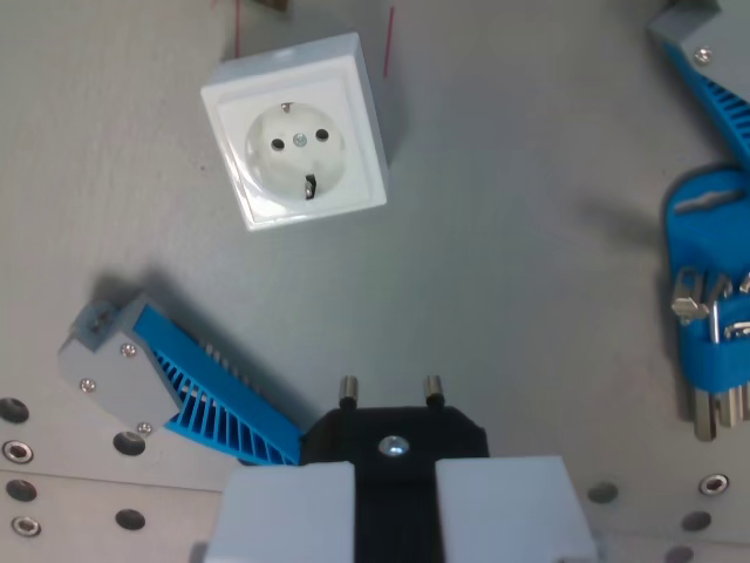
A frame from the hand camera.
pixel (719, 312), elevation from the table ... 24 mm
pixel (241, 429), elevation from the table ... 30 mm
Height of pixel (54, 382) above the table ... 0 mm
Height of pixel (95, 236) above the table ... 0 mm
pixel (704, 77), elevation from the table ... 29 mm
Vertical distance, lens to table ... 322 mm
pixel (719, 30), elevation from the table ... 38 mm
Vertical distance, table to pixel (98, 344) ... 37 mm
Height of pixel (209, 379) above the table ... 27 mm
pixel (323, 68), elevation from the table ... 49 mm
